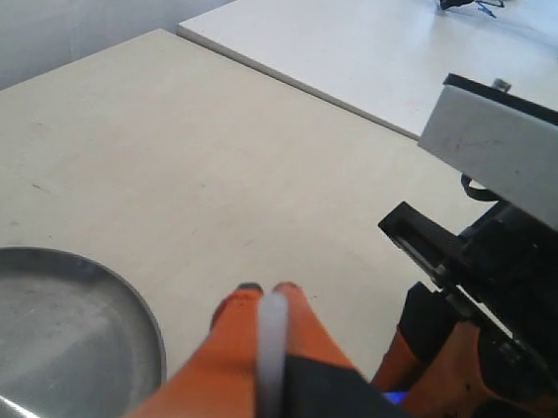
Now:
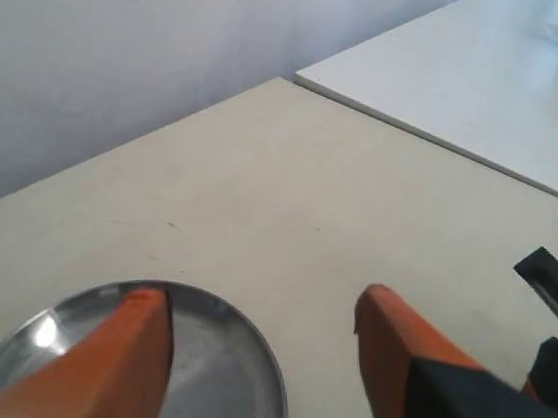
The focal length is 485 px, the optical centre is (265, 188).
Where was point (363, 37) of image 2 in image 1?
out of view
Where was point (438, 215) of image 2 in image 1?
[321, 166]
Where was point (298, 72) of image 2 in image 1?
[181, 23]
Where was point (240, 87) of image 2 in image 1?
[119, 38]
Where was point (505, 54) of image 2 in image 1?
[384, 12]
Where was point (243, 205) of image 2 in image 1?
[121, 162]
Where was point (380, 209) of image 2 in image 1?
[265, 163]
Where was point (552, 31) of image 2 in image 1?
out of view
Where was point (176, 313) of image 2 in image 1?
[43, 281]
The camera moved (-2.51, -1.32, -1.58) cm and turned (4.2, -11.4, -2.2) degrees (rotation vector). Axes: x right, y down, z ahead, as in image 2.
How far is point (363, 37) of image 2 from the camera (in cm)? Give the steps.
Match in image 1: out of view, so can't triangulate
Estimated depth ≈ 124.3 cm
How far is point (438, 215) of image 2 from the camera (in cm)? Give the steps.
Match in image 1: (321, 166)
Lens distortion: small
With the camera's turn undone = (321, 166) rotated by (-4.2, 11.4, 2.2) degrees = (423, 206)
Parallax in x = 423 - 438 = -15 px
Pixels from centre = 423 - 265 = 158 px
Depth = (focal length * move right - pixels from centre * move ahead) / parallax = (485 * (-2.51) - 158 * (-1.58)) / (-15) = (-1217.35 - (-249.64)) / (-15) = -967.71 / (-15) = 64.5 cm
